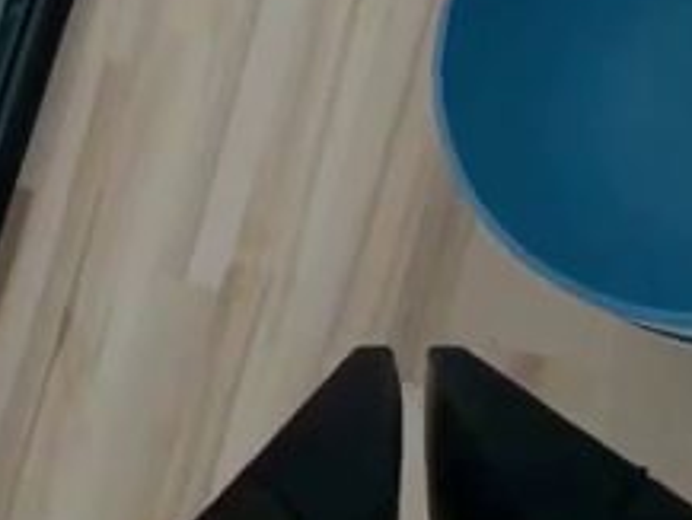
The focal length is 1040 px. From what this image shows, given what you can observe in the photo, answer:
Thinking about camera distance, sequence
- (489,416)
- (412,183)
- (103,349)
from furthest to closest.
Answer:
(103,349)
(412,183)
(489,416)

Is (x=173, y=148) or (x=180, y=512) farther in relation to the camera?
(x=173, y=148)

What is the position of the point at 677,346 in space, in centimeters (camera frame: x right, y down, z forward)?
(12.5, 3.2, 39.3)

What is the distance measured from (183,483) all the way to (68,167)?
0.184m

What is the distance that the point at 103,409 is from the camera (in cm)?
50.6

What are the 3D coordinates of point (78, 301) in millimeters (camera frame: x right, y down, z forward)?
(-137, 21, 527)

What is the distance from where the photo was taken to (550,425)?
8.6 centimetres

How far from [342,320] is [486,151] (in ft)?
0.652

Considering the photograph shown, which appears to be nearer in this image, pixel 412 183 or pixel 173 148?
pixel 412 183

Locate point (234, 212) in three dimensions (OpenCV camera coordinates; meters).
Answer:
(-0.054, -0.023, 0.497)

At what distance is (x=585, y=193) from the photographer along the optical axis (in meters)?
0.276

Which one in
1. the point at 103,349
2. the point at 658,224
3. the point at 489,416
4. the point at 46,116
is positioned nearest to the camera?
the point at 489,416

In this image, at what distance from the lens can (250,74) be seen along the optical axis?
510mm

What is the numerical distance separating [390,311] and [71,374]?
176mm

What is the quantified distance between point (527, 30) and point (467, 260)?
0.167 meters

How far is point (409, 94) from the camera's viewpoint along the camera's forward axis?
0.467 metres

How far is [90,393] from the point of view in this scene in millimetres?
512

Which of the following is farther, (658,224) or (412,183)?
(412,183)

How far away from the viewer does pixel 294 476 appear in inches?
2.94

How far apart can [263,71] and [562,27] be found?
24.4 cm

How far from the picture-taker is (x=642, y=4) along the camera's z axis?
28.5 centimetres

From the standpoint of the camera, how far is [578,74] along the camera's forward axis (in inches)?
11.27

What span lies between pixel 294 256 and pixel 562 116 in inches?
8.42
